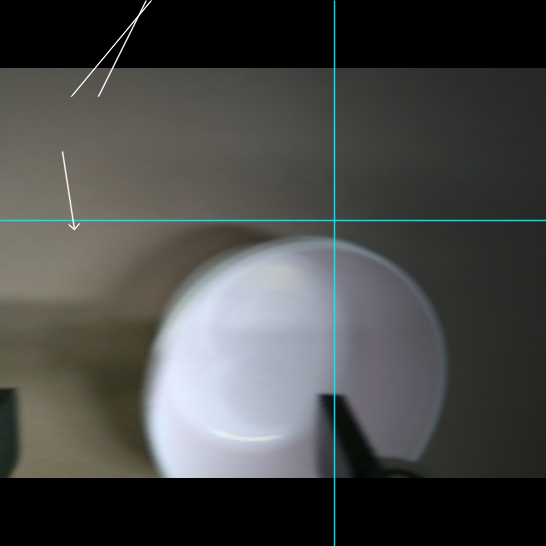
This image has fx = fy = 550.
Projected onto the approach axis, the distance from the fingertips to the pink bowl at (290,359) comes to 70 mm.
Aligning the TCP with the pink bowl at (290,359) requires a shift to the right.
